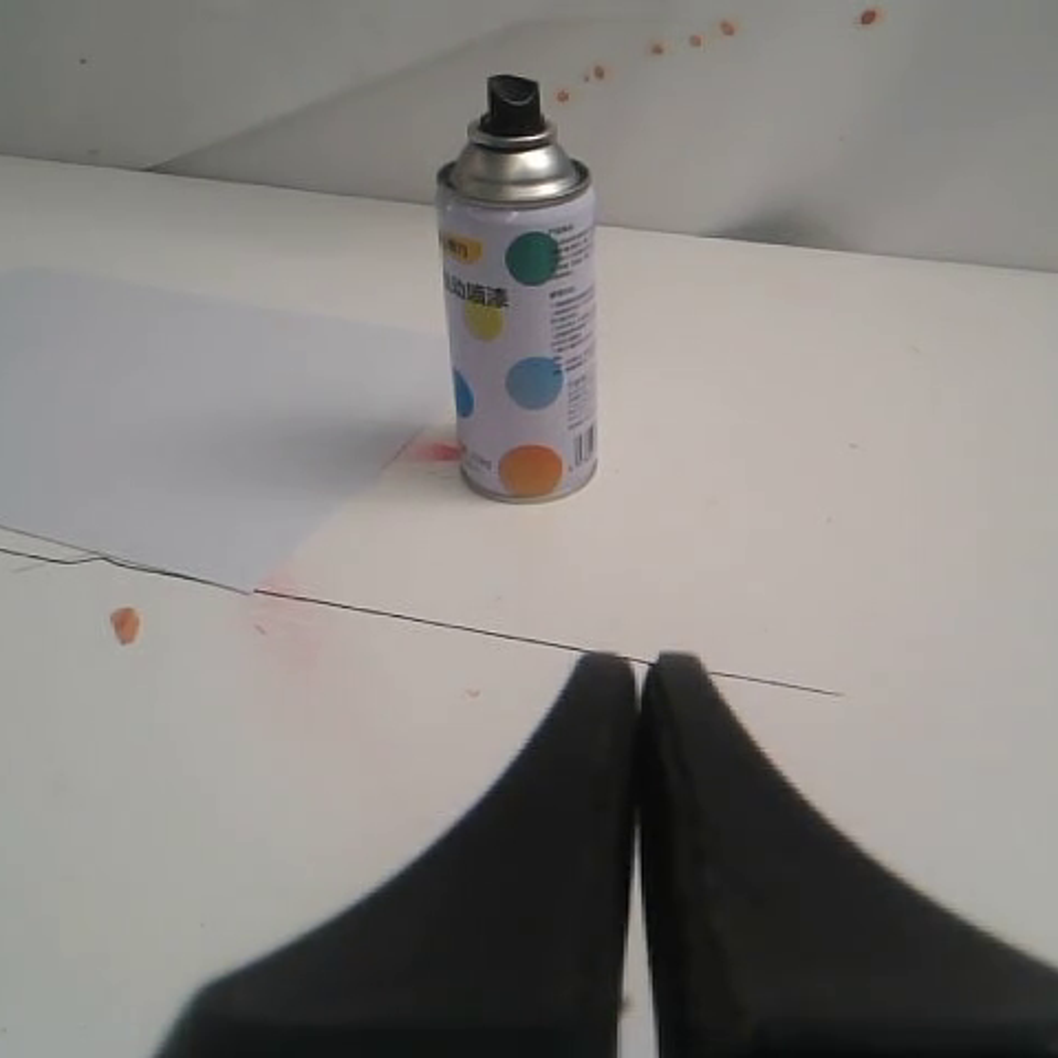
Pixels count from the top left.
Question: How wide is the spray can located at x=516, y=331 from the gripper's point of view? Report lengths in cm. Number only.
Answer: 5.8

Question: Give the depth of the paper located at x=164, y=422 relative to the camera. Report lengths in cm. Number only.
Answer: 51.5

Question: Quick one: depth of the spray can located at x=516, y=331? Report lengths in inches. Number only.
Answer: 16.4

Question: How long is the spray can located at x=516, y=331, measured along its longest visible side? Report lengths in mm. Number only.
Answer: 168

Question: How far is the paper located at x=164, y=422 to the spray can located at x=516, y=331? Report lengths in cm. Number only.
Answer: 20.3

